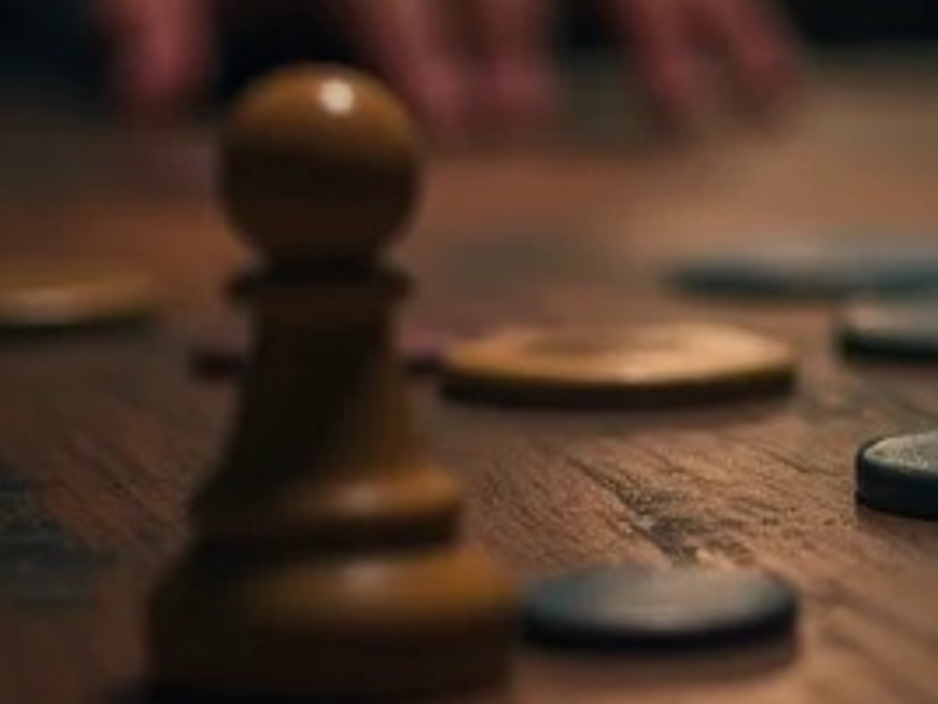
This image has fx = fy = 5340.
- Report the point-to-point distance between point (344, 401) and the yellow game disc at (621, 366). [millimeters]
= 124
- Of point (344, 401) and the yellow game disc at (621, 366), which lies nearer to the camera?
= point (344, 401)
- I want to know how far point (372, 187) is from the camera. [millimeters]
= 392
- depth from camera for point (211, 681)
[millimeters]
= 375
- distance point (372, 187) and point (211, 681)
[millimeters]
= 39
